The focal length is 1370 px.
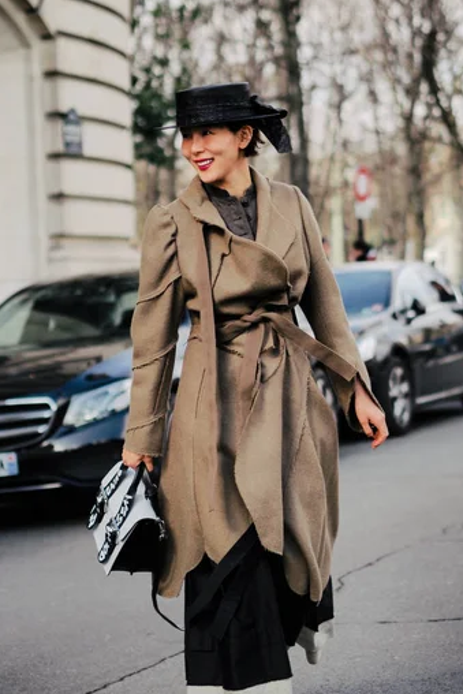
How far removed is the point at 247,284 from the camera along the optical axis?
3.82 m

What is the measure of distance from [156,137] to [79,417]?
61.7ft

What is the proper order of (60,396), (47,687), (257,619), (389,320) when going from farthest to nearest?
(389,320)
(60,396)
(47,687)
(257,619)

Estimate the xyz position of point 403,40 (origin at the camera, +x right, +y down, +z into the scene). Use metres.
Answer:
(4.45, -7.93, 35.32)

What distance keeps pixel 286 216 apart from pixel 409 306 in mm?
8805

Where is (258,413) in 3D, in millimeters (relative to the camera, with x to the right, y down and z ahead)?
(75, 182, 3774)

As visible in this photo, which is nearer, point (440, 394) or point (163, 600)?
point (163, 600)

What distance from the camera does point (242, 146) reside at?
3965 millimetres

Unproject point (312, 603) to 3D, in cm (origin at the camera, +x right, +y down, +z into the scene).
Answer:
(23, 73, 391)

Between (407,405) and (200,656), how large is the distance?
8.74 meters

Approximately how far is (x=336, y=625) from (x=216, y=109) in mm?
2443

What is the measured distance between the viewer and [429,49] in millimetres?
30740

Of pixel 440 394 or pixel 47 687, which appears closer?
pixel 47 687

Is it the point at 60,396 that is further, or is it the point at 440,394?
the point at 440,394

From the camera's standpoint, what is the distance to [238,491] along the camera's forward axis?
3766 millimetres

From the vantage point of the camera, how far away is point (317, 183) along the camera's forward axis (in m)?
47.1

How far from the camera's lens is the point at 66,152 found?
18.0 m

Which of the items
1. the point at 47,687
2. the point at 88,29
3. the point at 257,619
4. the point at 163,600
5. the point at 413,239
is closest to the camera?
the point at 257,619

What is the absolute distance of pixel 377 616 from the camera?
5557mm

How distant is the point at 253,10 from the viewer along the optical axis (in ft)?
101

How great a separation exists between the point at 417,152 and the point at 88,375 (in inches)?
1246

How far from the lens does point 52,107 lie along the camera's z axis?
18015 mm

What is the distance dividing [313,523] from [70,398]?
4391 millimetres
